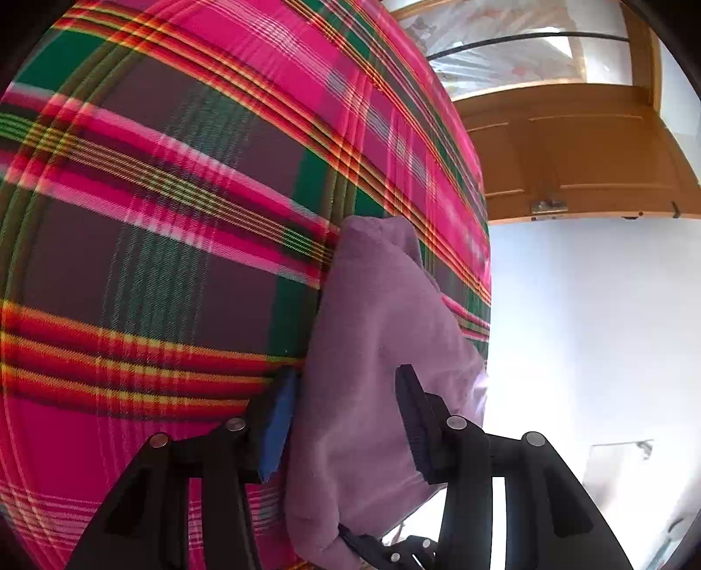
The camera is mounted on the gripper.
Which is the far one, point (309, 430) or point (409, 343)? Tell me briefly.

My answer is point (409, 343).

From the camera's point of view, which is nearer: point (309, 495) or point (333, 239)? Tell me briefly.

Point (309, 495).

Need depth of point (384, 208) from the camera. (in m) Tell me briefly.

Its depth is about 0.236 m.

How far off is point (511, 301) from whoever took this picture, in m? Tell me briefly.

About 1.308 m.

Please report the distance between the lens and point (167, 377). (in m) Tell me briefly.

Its depth is about 0.099 m.

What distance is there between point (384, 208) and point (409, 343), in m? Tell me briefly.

~0.124 m

